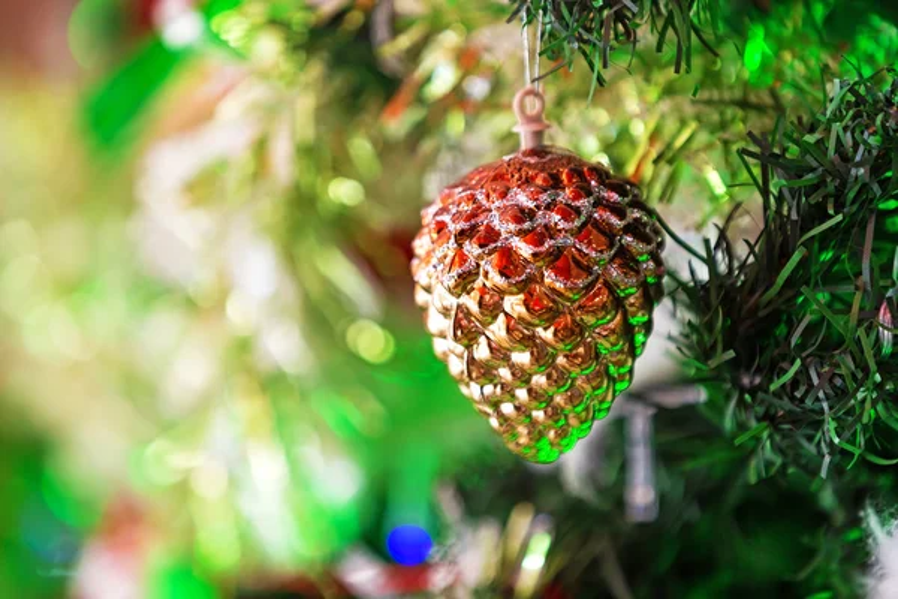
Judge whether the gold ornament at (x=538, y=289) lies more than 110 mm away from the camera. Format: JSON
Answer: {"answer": true}
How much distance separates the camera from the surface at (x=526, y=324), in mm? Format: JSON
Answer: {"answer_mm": 260}
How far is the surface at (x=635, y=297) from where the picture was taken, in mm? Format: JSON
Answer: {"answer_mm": 263}
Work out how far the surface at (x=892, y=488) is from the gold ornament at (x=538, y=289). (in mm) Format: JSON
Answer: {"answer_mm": 96}
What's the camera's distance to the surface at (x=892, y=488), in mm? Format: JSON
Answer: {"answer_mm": 285}
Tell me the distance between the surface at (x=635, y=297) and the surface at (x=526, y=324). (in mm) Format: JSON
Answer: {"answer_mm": 24}
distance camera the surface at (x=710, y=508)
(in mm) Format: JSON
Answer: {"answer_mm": 348}
